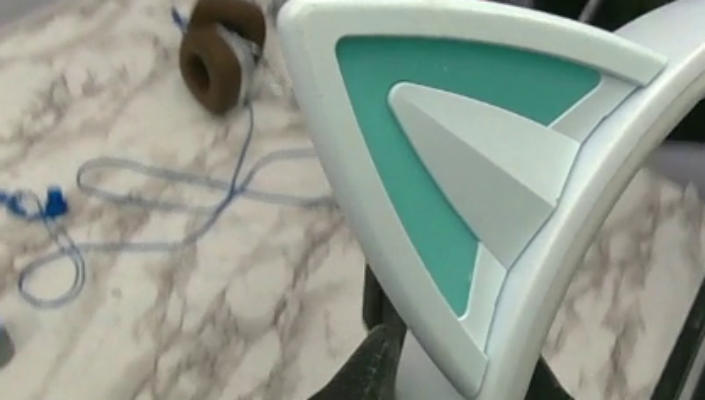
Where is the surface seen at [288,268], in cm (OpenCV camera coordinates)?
(-5.2, 6.1, 65.9)

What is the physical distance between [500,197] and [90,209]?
24.86 inches

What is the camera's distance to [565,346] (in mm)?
634

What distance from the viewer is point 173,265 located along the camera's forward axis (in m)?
0.649

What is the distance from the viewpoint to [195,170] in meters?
0.717

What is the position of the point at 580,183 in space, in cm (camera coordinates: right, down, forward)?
(2.9, -0.2, 9.0)

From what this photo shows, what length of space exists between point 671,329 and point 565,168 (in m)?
0.642

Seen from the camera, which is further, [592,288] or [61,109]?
[61,109]

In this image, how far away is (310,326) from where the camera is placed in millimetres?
624

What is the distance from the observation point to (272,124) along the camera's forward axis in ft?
2.515

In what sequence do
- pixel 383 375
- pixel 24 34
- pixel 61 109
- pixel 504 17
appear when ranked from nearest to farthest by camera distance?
pixel 504 17 < pixel 383 375 < pixel 61 109 < pixel 24 34

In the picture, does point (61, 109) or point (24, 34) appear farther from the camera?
point (24, 34)

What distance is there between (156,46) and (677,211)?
57.9cm

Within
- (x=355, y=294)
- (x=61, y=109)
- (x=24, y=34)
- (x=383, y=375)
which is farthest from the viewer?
(x=24, y=34)

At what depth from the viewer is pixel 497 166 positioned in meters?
0.091

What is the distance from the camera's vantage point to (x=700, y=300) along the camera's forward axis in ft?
2.234

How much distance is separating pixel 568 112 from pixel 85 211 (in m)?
0.636

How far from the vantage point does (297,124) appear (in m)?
0.770

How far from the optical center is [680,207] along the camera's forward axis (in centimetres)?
76.0

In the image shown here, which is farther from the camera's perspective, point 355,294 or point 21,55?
point 21,55

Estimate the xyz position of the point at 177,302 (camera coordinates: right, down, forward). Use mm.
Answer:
(-138, 85, 627)

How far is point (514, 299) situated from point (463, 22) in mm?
35

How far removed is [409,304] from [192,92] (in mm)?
714
